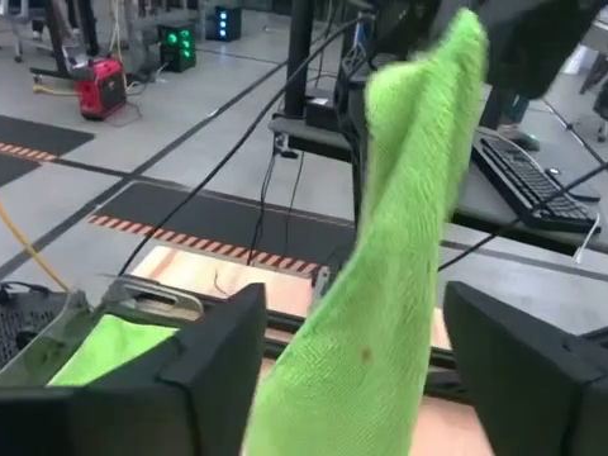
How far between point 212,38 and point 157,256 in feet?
17.646

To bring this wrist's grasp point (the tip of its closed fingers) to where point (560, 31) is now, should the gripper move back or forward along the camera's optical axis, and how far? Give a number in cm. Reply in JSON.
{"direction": "forward", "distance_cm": 6.0}

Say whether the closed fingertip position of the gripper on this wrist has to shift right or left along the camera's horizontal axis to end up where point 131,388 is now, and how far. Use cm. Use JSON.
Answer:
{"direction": "left", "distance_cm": 3.8}

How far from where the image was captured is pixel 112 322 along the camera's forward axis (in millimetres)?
540

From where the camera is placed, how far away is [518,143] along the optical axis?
115.8 cm

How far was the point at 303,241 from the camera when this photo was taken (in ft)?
7.350

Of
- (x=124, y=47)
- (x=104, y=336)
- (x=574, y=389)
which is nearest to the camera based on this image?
(x=574, y=389)

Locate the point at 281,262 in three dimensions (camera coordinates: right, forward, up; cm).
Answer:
(-10.9, 206.6, -17.5)

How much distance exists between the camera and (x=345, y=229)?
2.381 m

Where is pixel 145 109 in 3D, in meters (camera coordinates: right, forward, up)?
(-1.361, 3.566, 1.016)

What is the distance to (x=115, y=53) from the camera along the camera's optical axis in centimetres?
369.4

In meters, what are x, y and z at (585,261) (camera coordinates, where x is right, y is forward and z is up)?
(1.738, 2.439, -0.207)

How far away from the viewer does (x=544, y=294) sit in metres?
2.156

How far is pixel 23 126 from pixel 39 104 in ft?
1.498

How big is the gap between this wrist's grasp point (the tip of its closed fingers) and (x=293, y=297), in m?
0.587

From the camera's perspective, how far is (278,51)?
17.598 feet

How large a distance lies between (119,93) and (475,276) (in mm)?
3109

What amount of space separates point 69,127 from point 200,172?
1202 millimetres

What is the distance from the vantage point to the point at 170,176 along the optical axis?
2.681 meters

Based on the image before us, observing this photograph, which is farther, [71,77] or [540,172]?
[71,77]

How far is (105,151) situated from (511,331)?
10.411 feet

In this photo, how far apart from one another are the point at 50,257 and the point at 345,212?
1.579 meters

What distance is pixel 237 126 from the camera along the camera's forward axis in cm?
349.9

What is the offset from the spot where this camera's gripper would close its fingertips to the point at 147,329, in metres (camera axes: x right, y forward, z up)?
(-0.217, 0.428, -0.112)

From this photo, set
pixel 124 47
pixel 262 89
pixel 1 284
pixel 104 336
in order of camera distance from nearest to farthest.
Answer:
1. pixel 104 336
2. pixel 1 284
3. pixel 124 47
4. pixel 262 89

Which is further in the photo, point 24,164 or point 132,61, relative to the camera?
point 132,61

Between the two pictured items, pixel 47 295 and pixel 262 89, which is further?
pixel 262 89
